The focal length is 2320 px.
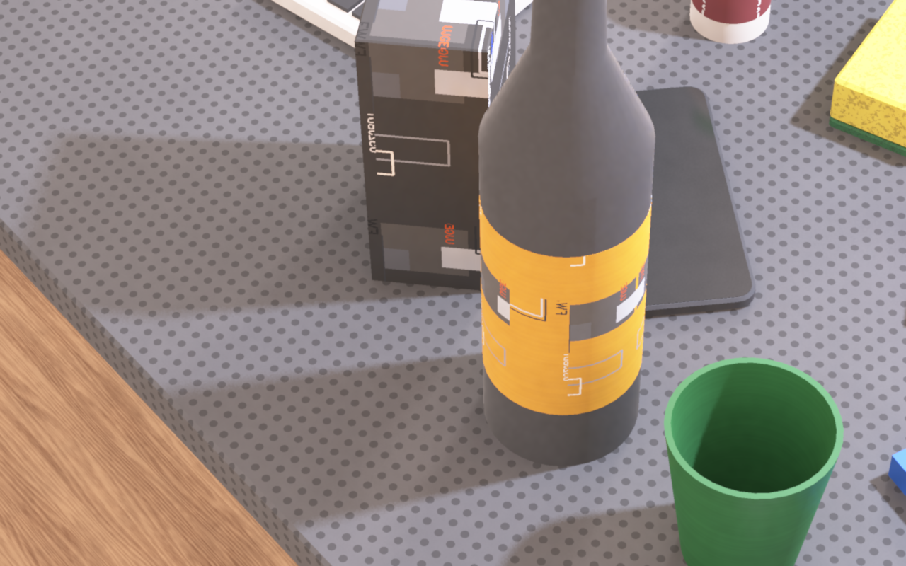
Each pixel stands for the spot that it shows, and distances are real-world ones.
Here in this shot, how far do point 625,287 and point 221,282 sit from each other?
256mm

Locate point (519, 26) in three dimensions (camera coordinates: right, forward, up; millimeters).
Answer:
(38, 1317, 146)

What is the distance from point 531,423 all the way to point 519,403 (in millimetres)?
13

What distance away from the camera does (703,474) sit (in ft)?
3.530

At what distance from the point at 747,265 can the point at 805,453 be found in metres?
0.159

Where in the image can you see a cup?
[750,451]

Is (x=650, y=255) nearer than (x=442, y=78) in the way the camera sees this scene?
No

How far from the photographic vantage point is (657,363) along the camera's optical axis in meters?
1.153

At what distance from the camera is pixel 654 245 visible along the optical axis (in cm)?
119.4

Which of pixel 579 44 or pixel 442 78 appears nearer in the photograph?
pixel 579 44

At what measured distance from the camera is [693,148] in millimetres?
1239

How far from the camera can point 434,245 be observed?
1165mm

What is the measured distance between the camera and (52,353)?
2397mm

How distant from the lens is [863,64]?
1240 mm

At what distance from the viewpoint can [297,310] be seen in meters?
1.181

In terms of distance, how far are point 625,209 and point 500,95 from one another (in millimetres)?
72

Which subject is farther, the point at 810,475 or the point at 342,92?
the point at 342,92

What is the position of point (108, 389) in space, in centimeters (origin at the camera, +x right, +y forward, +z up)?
(-35.1, 236.4, -10.9)
